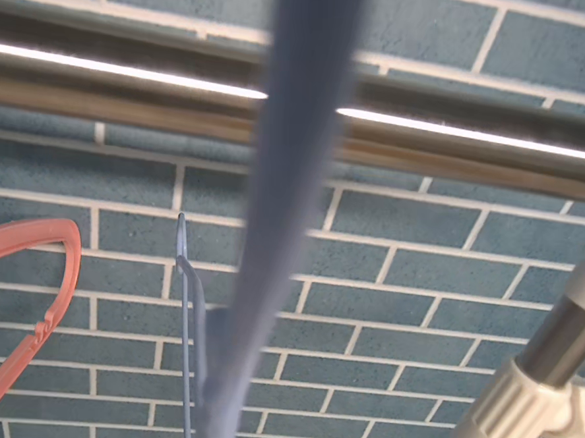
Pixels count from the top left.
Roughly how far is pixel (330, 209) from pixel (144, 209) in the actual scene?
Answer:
My estimate is 14.9 cm.
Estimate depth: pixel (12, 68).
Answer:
It's about 10.3 cm away.
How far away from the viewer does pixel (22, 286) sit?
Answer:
34.4 cm, roughly.
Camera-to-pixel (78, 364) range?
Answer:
38.9 cm, roughly.
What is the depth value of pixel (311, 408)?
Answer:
Roughly 47.1 cm.
